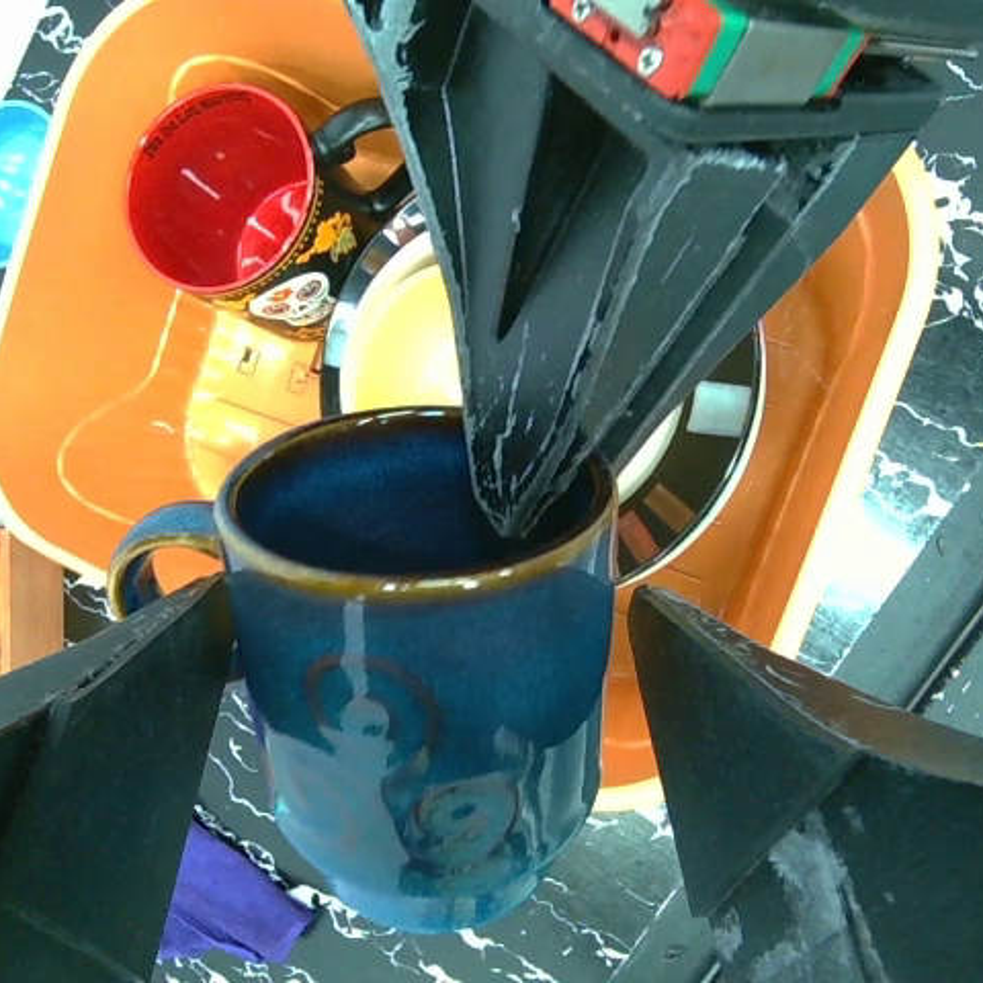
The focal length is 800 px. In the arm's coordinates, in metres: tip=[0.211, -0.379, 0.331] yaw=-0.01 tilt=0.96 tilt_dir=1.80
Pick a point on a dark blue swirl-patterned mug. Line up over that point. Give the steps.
Dark blue swirl-patterned mug: pixel (422, 654)
Spot straight below the gripper: (431, 602)
Error right in the image ≈ 0.013 m
Error up in the image ≈ -0.003 m
Image right, in the arm's axes = (cos(yaw), sin(yaw)) = (cos(-0.01), sin(-0.01)) = (1.000, -0.010)
Image up, in the arm's axes = (-sin(yaw), cos(yaw)) = (0.010, 1.000)
Move = error right × image right + error up × image up = 0.013 × (1.000, -0.010) + (-0.003) × (0.010, 1.000) = (0.013, -0.003) m
Target = tip + move = (0.211, -0.379) + (0.013, -0.003) = (0.224, -0.382) m
Distance to move = √(0.013² + (-0.003)²) = 0.013 m
Already lined up (within 0.02 m)? 0.013 < 0.02, so yes
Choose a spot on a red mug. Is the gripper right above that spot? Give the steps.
Red mug: pixel (244, 214)
Spot straight below the gripper: (431, 602)
Error right in the image ≈ -0.206 m
Error up in the image ≈ 0.202 m
Image right, in the arm's axes = (cos(yaw), sin(yaw)) = (cos(-0.01), sin(-0.01)) = (1.000, -0.010)
Image up, in the arm's axes = (-sin(yaw), cos(yaw)) = (0.010, 1.000)
Move = error right × image right + error up × image up = -0.206 × (1.000, -0.010) + 0.202 × (0.010, 1.000) = (-0.204, 0.204) m
Target = tip + move = (0.211, -0.379) + (-0.204, 0.204) = (0.007, -0.175) m
Distance to move = √((-0.204)² + 0.204²) = 0.288 m
Lined up (within 0.02 m)? 0.288 ≥ 0.02, so no
